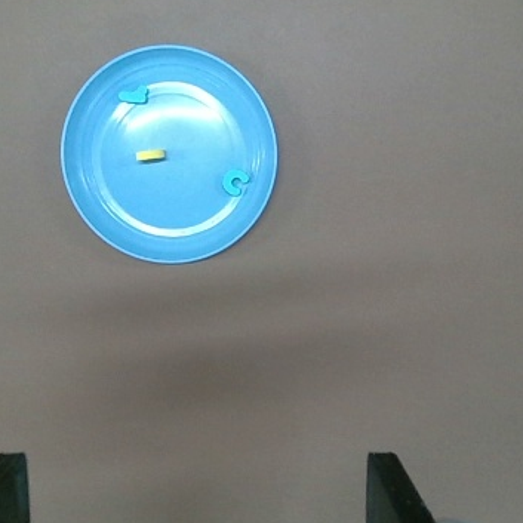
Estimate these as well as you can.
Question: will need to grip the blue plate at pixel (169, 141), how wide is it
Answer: Width-wise, the blue plate at pixel (169, 141) comes in at 0.20 m.

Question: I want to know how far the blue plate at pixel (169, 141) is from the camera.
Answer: The camera sees the blue plate at pixel (169, 141) at a depth of 0.54 m.

